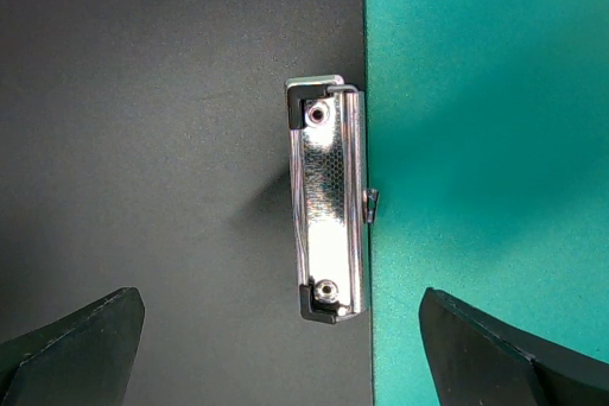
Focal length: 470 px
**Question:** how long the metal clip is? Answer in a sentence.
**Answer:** My estimate is 3.7 inches.

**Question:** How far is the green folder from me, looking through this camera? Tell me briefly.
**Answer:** Estimated at 6.9 inches.

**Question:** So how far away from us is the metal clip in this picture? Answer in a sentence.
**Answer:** That's 6.8 inches.

